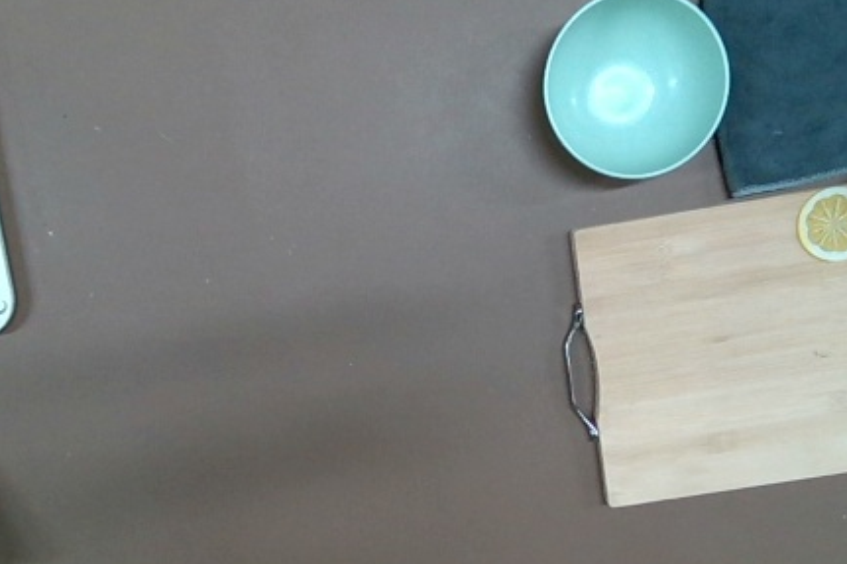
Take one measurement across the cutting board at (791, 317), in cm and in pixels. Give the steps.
True size ≈ 23.5 cm
Edge pixels: (773, 197), (815, 475)
Size in pixels = √((815 − 773)² + (475 − 197)²) = 281 px
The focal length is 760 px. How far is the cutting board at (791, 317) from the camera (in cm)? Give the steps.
Distance from the camera = focal length × true size ÷ size in pixels = 760 × 23.5 ÷ 281 = 63.6 cm
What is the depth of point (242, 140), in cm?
60.7
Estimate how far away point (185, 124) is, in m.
0.605
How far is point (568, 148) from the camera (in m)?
0.552
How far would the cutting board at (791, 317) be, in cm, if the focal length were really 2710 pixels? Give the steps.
Distance from the camera = focal length × true size ÷ size in pixels = 2710 × 23.5 ÷ 281 = 226.6 cm
